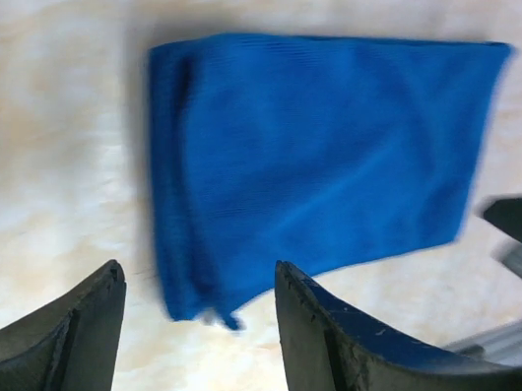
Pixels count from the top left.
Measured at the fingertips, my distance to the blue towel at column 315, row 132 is 14 cm.
